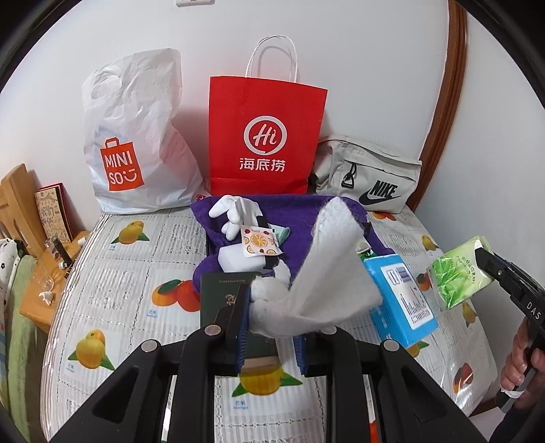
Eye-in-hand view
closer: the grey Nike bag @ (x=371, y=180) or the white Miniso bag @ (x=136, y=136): The white Miniso bag.
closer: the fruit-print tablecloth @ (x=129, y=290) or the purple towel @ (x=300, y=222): The fruit-print tablecloth.
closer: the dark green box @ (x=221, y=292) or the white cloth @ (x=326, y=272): The white cloth.
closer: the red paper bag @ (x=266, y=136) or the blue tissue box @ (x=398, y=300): The blue tissue box.
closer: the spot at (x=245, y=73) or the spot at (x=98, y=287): The spot at (x=98, y=287).
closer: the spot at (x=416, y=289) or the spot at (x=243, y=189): The spot at (x=416, y=289).
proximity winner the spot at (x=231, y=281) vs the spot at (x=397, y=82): The spot at (x=231, y=281).
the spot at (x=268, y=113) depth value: 0.352 metres.
